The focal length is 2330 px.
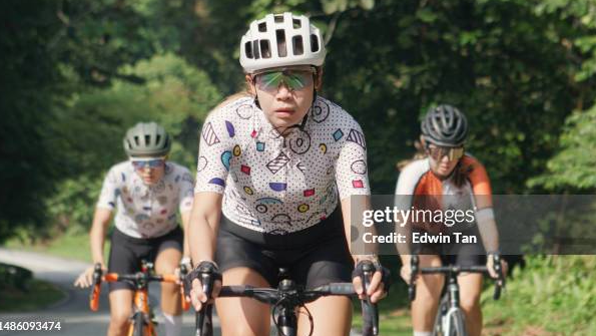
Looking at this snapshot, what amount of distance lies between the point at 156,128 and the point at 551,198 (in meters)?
13.7

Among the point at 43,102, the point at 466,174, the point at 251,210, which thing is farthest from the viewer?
the point at 43,102

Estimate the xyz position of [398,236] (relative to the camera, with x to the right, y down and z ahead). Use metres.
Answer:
(0.72, 0.49, 16.78)

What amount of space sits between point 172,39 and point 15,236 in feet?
46.7

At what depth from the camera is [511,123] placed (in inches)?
1340

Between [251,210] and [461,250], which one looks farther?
[461,250]

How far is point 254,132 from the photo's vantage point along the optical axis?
426 inches

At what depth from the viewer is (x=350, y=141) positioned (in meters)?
10.9

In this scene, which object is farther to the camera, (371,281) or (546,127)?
(546,127)

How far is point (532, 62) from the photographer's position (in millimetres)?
34160

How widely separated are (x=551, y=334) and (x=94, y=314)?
12.7 m

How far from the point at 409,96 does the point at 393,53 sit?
69 cm

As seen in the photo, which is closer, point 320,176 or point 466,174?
point 320,176

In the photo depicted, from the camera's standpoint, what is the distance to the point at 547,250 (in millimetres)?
31191

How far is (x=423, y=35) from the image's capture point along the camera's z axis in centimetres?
3400

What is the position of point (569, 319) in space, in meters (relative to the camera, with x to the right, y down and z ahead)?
(2.92, 1.63, 25.07)

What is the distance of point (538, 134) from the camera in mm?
33660

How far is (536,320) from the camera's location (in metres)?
26.3

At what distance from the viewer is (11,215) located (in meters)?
41.8

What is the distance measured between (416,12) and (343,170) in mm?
22754

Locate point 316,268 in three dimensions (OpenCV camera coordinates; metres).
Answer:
(0.09, 0.49, 11.34)

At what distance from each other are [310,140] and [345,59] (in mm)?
24994

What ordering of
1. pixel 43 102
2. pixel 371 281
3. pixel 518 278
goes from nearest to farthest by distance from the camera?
1. pixel 371 281
2. pixel 518 278
3. pixel 43 102
